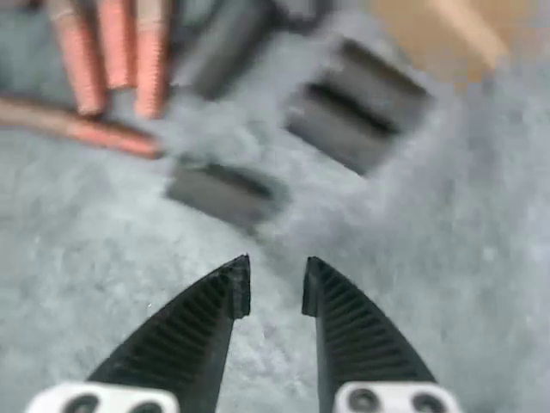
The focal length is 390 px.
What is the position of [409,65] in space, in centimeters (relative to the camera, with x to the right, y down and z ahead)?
(4.4, -5.0, 13.6)

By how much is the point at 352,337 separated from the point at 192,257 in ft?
0.244

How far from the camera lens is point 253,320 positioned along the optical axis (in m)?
0.156

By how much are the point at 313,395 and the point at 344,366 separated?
94 millimetres

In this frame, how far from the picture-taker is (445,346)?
167 mm

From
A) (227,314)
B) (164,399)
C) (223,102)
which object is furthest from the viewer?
(223,102)

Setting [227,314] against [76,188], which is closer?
[227,314]

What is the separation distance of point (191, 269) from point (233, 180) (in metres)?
0.040

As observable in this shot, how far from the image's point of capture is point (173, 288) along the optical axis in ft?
0.489

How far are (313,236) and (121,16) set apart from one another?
97 millimetres

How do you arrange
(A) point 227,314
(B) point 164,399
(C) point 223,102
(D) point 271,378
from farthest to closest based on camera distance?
(D) point 271,378 → (C) point 223,102 → (A) point 227,314 → (B) point 164,399

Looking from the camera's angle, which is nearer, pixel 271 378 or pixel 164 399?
pixel 164 399

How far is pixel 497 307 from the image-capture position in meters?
0.164

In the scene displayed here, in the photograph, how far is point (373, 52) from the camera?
134mm

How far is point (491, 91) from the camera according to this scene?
14.2 cm

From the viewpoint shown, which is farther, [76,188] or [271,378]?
[271,378]

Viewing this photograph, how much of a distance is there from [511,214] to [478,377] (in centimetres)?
7.5

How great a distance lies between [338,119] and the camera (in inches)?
4.93

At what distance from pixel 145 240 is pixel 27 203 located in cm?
4.2

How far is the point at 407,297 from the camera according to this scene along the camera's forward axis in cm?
15.9

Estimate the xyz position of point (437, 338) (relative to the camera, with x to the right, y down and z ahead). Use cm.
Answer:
(6.6, 5.6, 16.6)

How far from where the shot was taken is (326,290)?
0.371 ft

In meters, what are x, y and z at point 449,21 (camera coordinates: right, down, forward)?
(0.041, -0.045, 0.095)
